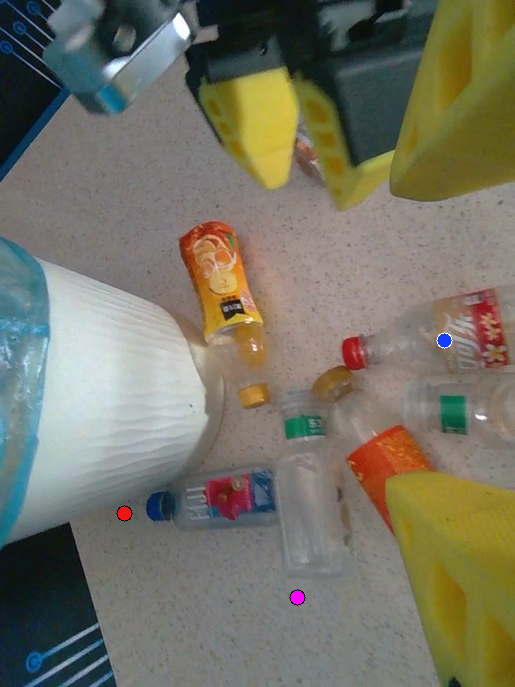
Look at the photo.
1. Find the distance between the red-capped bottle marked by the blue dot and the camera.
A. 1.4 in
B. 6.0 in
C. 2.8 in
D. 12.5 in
D. 12.5 in
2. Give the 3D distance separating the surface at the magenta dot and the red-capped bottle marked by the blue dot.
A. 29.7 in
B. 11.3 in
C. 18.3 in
B. 11.3 in
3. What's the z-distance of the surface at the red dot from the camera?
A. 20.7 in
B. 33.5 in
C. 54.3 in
A. 20.7 in
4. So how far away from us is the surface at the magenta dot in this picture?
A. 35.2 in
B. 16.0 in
B. 16.0 in
